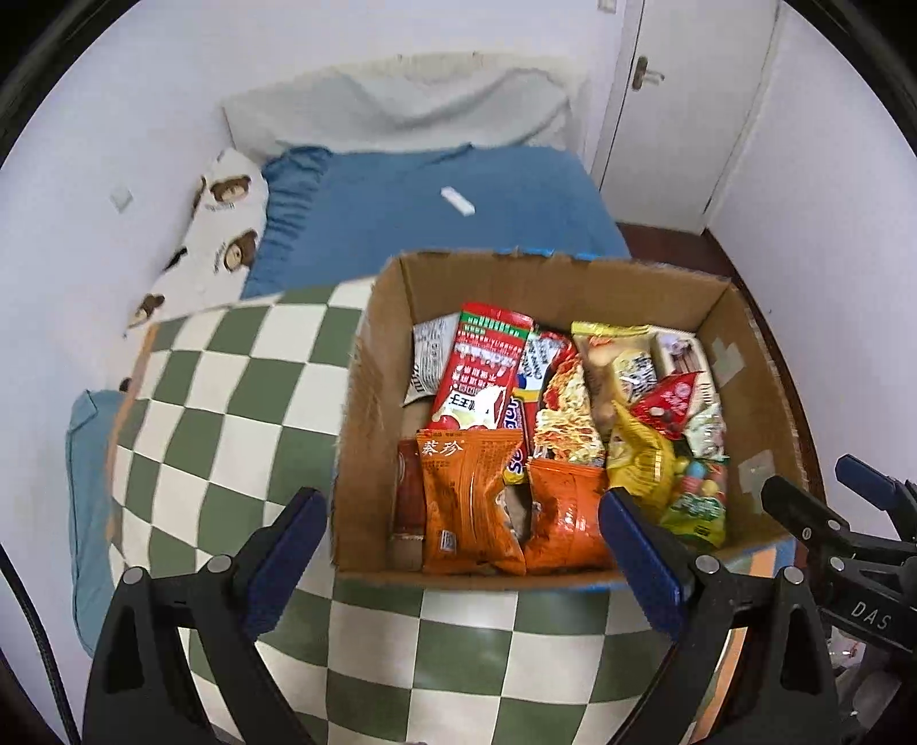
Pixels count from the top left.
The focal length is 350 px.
the bear-print pillow @ [215, 241] is the destination; in depth from the camera, the red-and-green packet @ [481, 367] goes farther
If the robot picked up the green-and-white checkered cloth @ [229, 412], it would carry it to the cardboard box @ [372, 402] by moving it to the right in the frame.
Since the green-and-white checkered cloth @ [229, 412] won't move, the instant noodle pack must go to the left in the image to meet it.
